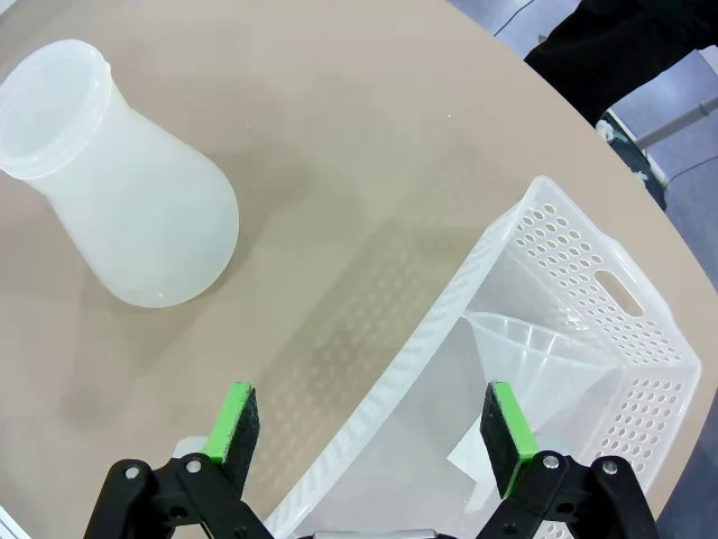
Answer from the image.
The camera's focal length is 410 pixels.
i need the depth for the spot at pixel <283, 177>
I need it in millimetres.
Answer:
269mm
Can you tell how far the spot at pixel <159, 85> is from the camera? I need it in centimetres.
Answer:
26.0cm
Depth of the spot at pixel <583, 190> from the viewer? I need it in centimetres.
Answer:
31.5cm
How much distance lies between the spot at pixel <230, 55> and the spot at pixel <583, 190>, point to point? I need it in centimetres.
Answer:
31.5cm
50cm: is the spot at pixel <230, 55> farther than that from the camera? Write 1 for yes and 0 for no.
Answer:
0
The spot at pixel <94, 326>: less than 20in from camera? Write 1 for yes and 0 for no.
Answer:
1
